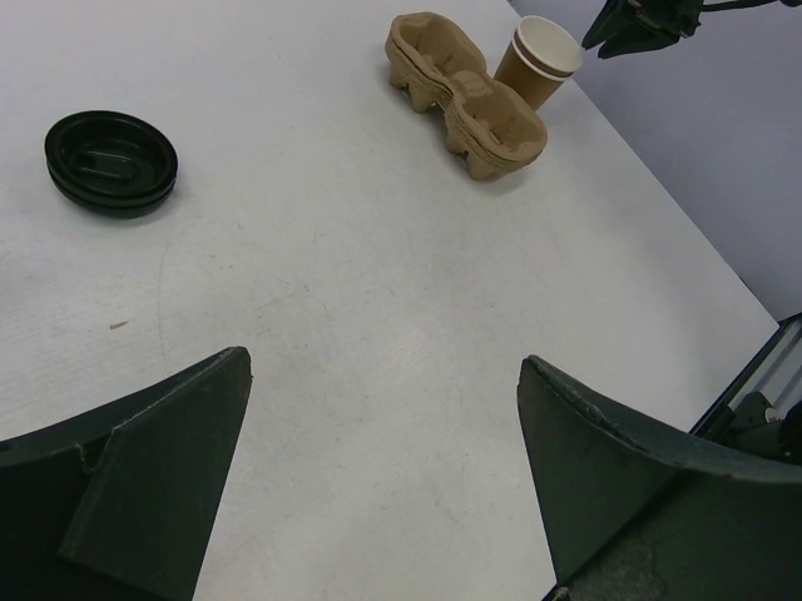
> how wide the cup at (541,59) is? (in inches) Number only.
3
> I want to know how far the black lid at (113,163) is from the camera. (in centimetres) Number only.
39
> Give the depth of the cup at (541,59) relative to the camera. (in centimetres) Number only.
54
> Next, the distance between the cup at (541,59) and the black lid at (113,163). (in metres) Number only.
0.44
